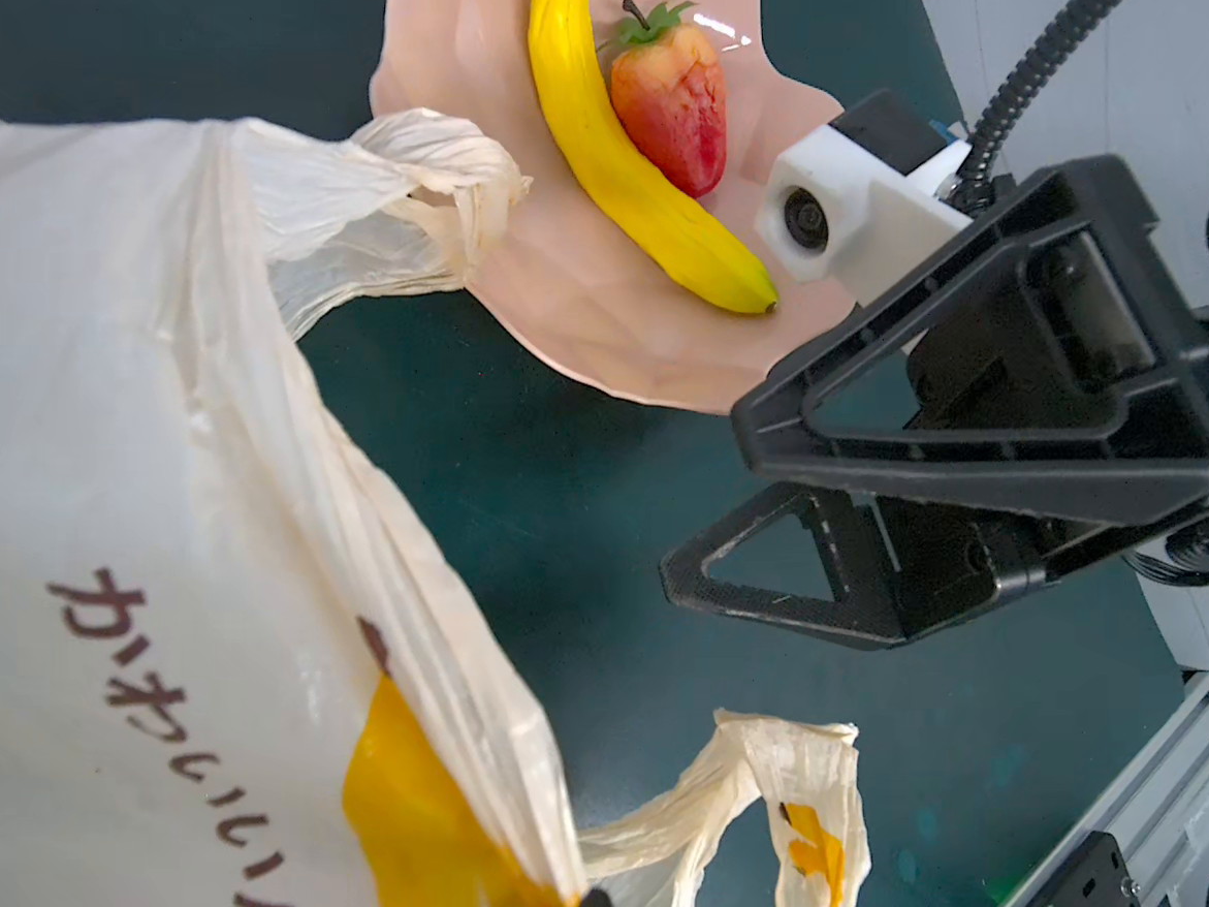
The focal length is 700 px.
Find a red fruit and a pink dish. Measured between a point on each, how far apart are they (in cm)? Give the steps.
Red fruit: pixel (671, 96), depth ≈ 32.7 cm
Pink dish: pixel (568, 281), depth ≈ 33.5 cm
Gap in the image plane ≈ 9.3 cm
Depth gap = 33.5 − 32.7 = 0.8 cm
Straight-line distance = √(gap in the image plane² + depth gap²) = √(9.3² + 0.8²) = 9.3 cm
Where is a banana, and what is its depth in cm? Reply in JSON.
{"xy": [698, 251], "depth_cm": 34.1}
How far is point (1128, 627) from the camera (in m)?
0.530
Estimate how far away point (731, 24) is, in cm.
35.6
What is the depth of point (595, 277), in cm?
34.4
